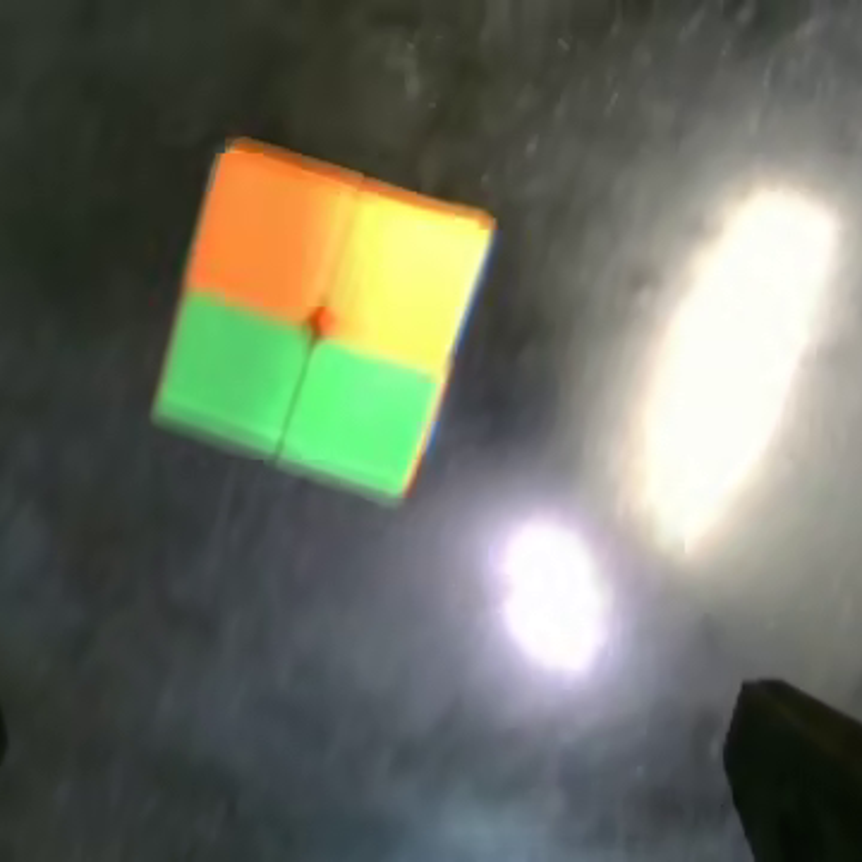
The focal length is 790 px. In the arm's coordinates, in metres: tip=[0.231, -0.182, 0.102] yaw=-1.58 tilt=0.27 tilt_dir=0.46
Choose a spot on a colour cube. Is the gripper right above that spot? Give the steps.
Colour cube: pixel (338, 262)
Going straight down, the gripper lands at: (431, 455)
Error right in the image ≈ -0.016 m
Error up in the image ≈ 0.050 m
Image right, in the arm's axes = (cos(yaw), sin(yaw)) = (cos(-1.58), sin(-1.58)) = (-0.009, -1.000)
Image up, in the arm's axes = (-sin(yaw), cos(yaw)) = (1.000, -0.009)
Move = error right × image right + error up × image up = -0.016 × (-0.009, -1.000) + 0.050 × (1.000, -0.009) = (0.050, 0.016) m
New position = tip + move = (0.231, -0.182) + (0.050, 0.016) = (0.281, -0.166) m
Distance to move = √(0.050² + 0.016²) = 0.052 m
Lined up (within 0.02 m)? 0.052 ≥ 0.02, so no
